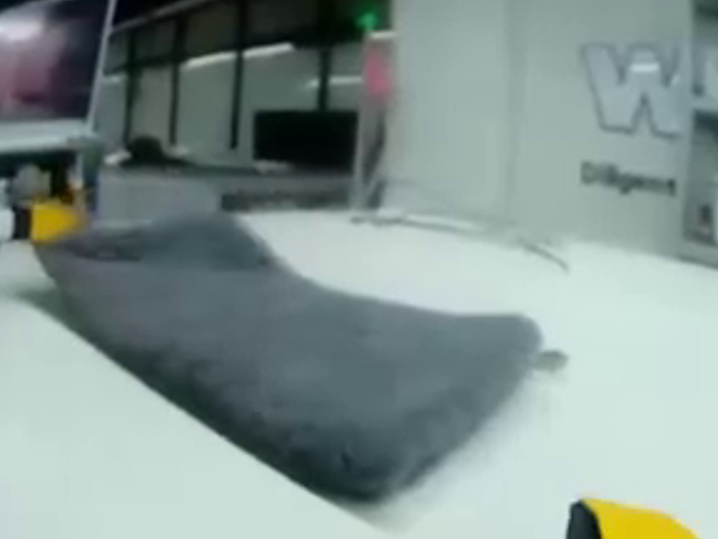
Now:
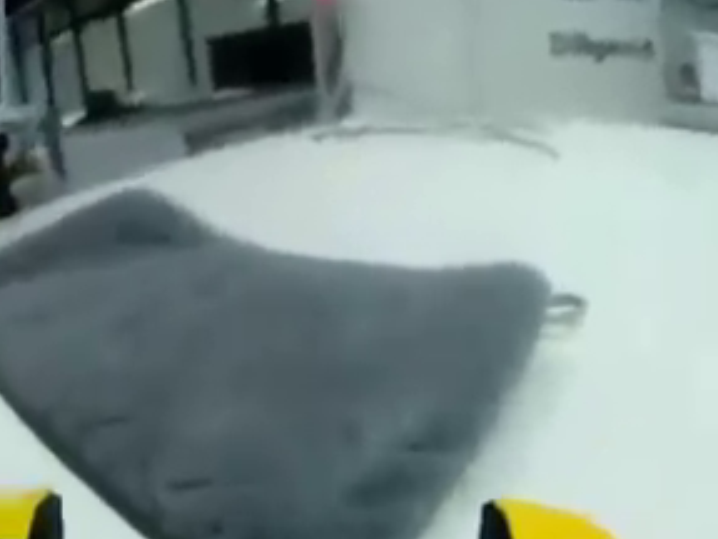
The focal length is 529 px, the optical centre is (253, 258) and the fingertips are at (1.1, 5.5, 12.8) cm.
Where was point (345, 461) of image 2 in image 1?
[386, 406]
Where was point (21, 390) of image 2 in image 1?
[129, 338]
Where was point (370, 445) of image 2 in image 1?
[403, 400]
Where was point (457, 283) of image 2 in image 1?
[470, 323]
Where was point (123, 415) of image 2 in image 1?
[221, 360]
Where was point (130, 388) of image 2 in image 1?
[222, 346]
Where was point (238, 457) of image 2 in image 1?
[309, 397]
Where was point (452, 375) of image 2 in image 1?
[466, 370]
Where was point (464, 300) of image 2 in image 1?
[475, 334]
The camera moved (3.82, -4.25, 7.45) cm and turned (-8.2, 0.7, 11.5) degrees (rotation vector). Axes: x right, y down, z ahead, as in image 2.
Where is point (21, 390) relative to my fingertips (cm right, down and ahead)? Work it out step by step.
In image 1: (129, 338)
Lens distortion: too large to triangulate
Depth ≈ 22.1 cm
Right of the camera ≈ -10.7 cm
Down from the camera ≈ 6.1 cm
Offset = (right, down, depth) − fingertips = (-10.7, 6.1, 22.1) − (1.1, 5.5, 12.8) = (-11.8, 0.6, 9.3) cm
Between the fingers? no
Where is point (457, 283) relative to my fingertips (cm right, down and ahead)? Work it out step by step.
In image 1: (470, 323)
Lens distortion: large, but it has little effect on this depth
Corrected for the turn = (470, 323) rotated by (8.2, -0.7, -11.5) degrees = (463, 204)
Disparity in y = 204 − 283 = -79 px
Pixels from centre = 204 − 258 = -54 px
Depth = (focal length × move down − pixels from centre × move ahead) / disparity = (529 × (-4.25) − (-54) × 7.45) / (-79) = (-2248.25 − (-402.3)) / (-79) = -1845.95 / (-79) = 23.4 cm
Right of the camera ≈ 9.5 cm
Down from the camera ≈ 1.2 cm
Offset = (right, down, depth) − fingertips = (9.5, 1.2, 23.4) − (1.1, 5.5, 12.8) = (8.4, -4.3, 10.6) cm
Between the fingers? no
